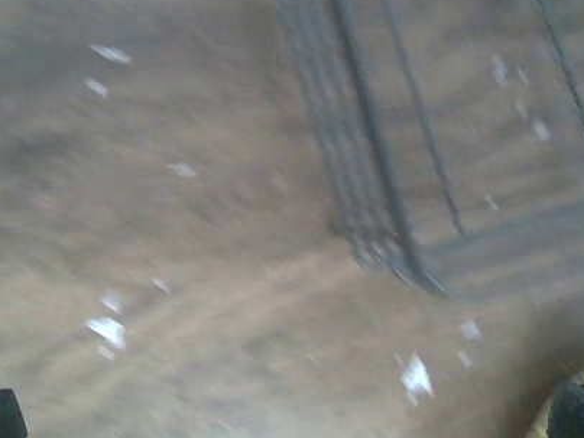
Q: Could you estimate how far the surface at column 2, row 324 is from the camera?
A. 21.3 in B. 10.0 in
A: B
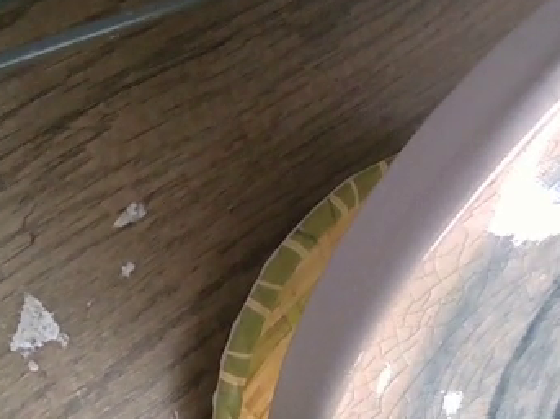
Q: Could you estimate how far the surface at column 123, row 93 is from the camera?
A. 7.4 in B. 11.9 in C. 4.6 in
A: A
